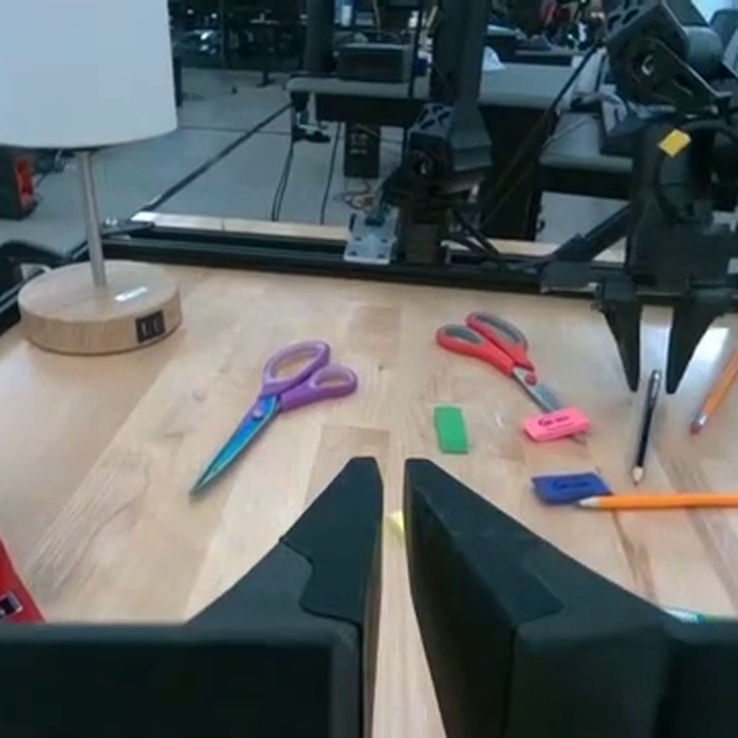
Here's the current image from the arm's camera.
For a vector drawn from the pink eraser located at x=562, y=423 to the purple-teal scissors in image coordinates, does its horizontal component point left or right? left
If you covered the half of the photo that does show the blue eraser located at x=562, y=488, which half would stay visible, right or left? left
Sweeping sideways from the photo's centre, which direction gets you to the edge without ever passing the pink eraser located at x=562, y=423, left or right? left
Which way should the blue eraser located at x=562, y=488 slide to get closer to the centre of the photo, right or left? left
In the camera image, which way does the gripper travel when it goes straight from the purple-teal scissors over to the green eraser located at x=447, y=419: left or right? right
